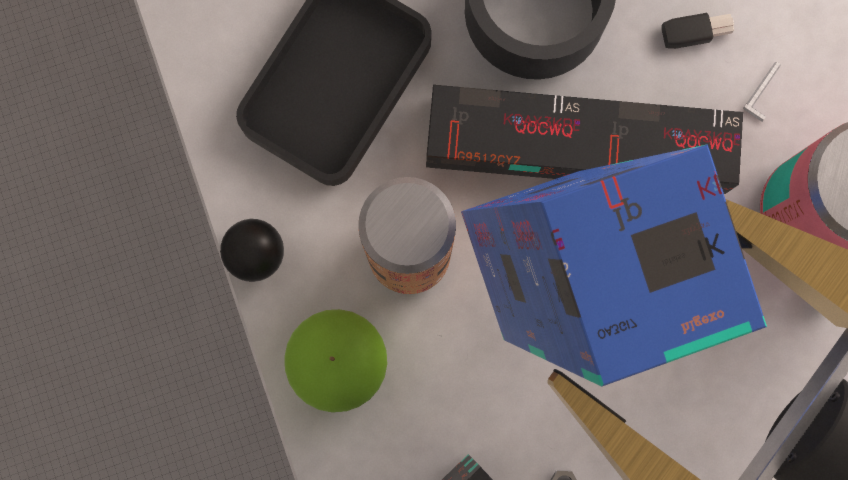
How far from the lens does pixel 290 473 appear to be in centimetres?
164.4

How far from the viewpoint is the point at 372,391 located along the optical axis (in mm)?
754

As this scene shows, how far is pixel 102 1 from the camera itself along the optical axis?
5.669 feet

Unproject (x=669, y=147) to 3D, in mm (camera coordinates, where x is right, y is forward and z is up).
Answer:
(153, 777, 58)

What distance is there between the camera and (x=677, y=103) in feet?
2.685

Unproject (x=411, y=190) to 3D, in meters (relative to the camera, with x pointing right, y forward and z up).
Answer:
(-0.007, 0.674, 0.027)

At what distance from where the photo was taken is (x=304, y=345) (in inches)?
29.29

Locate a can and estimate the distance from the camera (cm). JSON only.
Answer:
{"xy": [407, 234], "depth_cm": 67.1}

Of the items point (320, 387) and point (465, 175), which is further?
point (465, 175)

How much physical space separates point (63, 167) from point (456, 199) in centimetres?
102.7

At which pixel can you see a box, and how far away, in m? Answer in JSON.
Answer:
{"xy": [617, 266], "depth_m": 0.464}

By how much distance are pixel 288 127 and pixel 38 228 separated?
0.977 metres

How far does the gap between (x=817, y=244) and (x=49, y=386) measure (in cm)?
130.0

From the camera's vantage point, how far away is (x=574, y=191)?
46.2 centimetres

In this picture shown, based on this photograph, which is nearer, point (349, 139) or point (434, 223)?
point (434, 223)

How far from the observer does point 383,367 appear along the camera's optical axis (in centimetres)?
75.7

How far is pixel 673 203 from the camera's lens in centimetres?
46.6

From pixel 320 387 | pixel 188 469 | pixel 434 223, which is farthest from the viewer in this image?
pixel 188 469

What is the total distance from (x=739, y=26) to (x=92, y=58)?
1.118 meters
